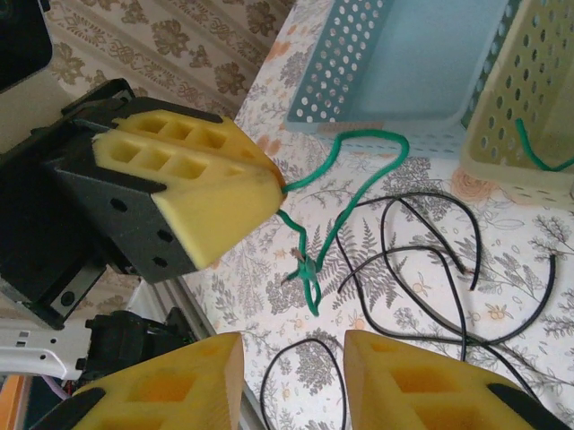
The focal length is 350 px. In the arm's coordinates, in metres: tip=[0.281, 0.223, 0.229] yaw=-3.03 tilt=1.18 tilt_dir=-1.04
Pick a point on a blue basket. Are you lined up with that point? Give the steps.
Blue basket: pixel (341, 81)
Where the gripper would land if lowered vertically: (528, 392)
Offset right in the image ≈ -0.075 m
Offset up in the image ≈ 0.342 m
Image right, in the arm's axes = (cos(yaw), sin(yaw)) = (cos(-3.03), sin(-3.03)) = (-0.994, -0.111)
Image up, in the arm's axes = (-sin(yaw), cos(yaw)) = (0.111, -0.994)
Move = offset right × image right + offset up × image up = -0.075 × (-0.994, -0.111) + 0.342 × (0.111, -0.994) = (0.113, -0.332) m
New position = tip + move = (0.281, 0.223) + (0.113, -0.332) = (0.394, -0.109) m
Distance to move = √(0.113² + (-0.332)²) = 0.351 m
Lined up (within 0.02 m)? 0.351 ≥ 0.02, so no
